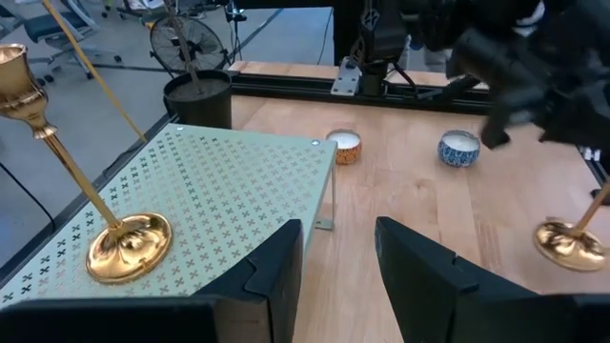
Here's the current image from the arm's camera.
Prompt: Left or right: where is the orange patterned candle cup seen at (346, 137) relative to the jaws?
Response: right

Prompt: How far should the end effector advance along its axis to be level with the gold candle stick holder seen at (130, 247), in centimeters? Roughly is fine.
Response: 11

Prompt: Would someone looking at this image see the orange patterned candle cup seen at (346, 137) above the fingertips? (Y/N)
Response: Y

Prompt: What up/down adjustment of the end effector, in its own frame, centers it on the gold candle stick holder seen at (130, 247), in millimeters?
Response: down: 78

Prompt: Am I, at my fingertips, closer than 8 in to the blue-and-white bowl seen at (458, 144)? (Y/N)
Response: N

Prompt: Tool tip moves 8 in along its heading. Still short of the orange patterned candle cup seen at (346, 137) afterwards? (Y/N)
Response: Y

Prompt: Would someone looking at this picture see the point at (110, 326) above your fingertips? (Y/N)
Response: N

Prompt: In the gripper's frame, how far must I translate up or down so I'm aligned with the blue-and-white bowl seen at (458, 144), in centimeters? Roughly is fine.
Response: down: 7

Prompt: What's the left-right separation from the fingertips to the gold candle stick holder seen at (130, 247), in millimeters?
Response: left: 147

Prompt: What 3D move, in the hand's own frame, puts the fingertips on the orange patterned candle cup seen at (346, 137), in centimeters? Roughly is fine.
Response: right: 5 / down: 6 / forward: 41

